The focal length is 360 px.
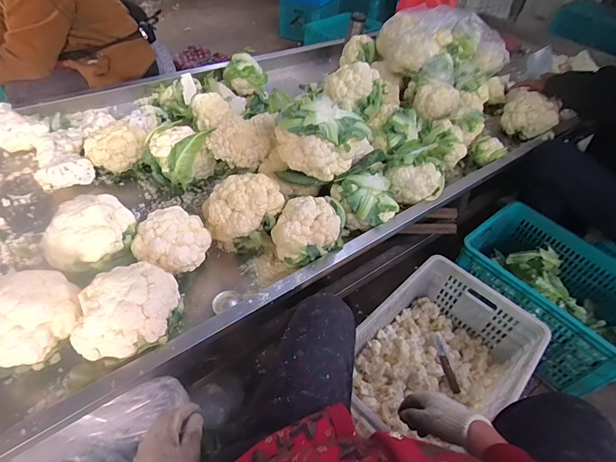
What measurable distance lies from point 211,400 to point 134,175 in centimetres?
65.4

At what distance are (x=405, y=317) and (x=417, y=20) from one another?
1.07 meters

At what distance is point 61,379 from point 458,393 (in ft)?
2.94

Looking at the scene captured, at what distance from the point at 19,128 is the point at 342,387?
1.16m

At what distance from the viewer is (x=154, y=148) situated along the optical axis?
940 millimetres

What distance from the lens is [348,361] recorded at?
62.0 centimetres

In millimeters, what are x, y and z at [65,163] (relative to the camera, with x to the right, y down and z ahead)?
(-646, -181, 960)

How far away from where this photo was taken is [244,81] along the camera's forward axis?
1.35 m

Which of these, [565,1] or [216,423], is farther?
[565,1]

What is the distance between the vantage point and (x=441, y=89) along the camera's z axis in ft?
4.14

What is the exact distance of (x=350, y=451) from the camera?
32.3 cm

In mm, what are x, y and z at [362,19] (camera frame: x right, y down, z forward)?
(232, -891, 1515)

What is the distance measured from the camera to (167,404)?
2.311 ft

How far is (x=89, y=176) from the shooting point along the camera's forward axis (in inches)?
38.99

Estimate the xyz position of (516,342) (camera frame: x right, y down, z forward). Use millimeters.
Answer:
(614, 327, 1059)

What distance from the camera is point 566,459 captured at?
1.707 feet

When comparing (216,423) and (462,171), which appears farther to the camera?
(462,171)

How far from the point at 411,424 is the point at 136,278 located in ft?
1.82

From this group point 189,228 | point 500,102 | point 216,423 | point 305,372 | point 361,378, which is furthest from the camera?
point 500,102

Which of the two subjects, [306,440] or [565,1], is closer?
[306,440]

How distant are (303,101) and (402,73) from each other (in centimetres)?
73.3

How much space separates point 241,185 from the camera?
81.2 cm

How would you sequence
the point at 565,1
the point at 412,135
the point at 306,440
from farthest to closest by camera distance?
the point at 565,1
the point at 412,135
the point at 306,440
